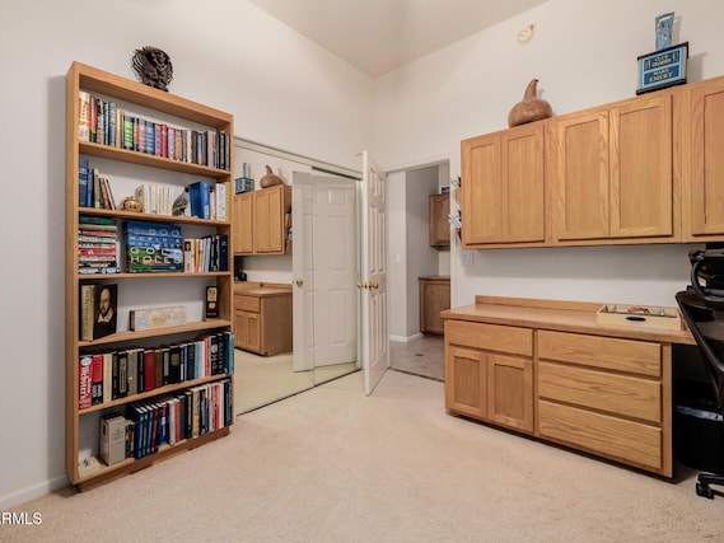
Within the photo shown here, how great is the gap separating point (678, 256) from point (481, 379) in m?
1.49

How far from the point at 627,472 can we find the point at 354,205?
3.13m

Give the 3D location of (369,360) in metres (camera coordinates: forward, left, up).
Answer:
(3.08, -0.06, -0.77)

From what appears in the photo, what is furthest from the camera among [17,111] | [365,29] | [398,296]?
[398,296]

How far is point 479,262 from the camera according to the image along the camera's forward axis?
3214 millimetres

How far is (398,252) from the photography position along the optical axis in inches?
201

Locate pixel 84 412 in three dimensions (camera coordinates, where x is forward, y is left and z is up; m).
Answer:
(1.77, 1.40, -0.71)

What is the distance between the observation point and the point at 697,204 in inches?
78.8

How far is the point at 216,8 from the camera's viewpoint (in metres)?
2.56

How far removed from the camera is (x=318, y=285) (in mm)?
3781

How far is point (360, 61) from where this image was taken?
12.1ft

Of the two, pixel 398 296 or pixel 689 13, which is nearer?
pixel 689 13

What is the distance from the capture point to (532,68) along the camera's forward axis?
2893 millimetres

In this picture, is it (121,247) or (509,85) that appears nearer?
(121,247)

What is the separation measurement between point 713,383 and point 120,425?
8.80 feet

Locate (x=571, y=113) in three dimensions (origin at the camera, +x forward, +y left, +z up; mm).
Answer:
(2403, -1408, 1059)

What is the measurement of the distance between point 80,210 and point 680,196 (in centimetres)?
324

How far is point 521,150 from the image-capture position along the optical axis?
2.61 meters

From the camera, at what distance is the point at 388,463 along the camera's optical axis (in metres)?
2.03

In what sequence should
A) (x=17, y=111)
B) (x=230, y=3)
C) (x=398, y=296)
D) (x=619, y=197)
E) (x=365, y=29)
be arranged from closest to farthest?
(x=17, y=111), (x=619, y=197), (x=230, y=3), (x=365, y=29), (x=398, y=296)

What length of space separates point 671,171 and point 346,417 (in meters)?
2.59

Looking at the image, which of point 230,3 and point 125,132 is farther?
point 230,3

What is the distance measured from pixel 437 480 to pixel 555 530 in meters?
0.56
